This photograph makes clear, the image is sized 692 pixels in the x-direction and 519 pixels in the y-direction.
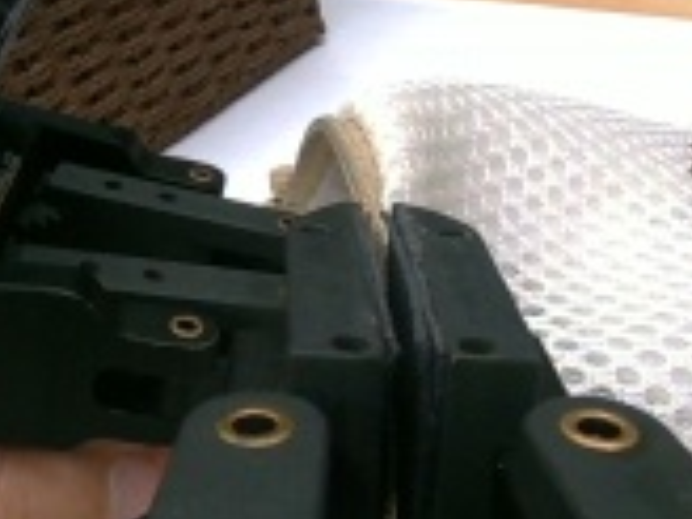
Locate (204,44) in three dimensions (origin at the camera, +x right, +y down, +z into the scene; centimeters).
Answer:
(-6.8, -10.3, 43.3)

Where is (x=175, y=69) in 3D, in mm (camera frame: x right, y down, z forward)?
(-80, -88, 422)

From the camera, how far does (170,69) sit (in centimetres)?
41.9

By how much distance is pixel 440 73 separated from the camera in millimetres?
453

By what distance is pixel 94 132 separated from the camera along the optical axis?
184 mm

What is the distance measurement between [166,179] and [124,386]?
5.8 centimetres

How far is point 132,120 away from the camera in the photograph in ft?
1.339

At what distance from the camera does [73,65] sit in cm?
37.6

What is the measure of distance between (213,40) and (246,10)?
0.026m

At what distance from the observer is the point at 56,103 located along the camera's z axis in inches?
14.69

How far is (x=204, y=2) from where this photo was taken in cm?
42.8

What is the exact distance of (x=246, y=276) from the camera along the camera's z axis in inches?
5.98

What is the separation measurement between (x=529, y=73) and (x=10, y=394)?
1.152ft

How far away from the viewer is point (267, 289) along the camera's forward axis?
14.9 cm

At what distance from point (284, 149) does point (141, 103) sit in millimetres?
68

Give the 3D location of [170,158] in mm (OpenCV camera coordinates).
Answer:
(-37, -21, 192)
